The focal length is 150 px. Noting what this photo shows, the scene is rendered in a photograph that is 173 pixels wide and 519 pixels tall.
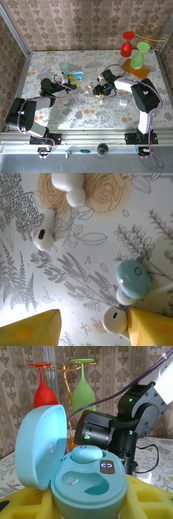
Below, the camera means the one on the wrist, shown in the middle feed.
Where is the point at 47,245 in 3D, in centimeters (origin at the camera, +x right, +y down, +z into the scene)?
(-3.0, -1.1, 11.6)

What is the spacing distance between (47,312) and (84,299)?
0.122 feet

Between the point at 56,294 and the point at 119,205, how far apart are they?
9.6 centimetres

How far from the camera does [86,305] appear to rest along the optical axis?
116mm

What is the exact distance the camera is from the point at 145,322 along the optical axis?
69 mm

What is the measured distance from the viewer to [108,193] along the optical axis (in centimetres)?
8.5

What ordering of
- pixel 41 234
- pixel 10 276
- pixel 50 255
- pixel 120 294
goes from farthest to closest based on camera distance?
1. pixel 10 276
2. pixel 50 255
3. pixel 41 234
4. pixel 120 294

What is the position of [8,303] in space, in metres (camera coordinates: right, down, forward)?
(-0.111, 0.064, 0.212)

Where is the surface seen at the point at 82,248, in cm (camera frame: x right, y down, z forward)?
(-0.2, -0.8, 10.5)

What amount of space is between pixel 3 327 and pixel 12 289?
0.455 ft

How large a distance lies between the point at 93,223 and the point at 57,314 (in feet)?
0.199

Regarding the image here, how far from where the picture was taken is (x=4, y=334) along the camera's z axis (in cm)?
6.4

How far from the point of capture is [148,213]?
0.074 m

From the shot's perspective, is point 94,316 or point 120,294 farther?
point 94,316

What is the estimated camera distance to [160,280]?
7.8cm

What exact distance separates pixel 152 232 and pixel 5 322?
0.259 metres

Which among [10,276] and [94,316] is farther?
[10,276]

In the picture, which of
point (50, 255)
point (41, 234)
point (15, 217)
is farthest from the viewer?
point (15, 217)

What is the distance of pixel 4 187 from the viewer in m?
0.150

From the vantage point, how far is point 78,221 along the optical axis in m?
0.103

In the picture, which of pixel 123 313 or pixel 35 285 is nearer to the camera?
pixel 123 313

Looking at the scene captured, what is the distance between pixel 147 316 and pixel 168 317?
0.033 ft

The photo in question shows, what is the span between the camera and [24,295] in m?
0.176
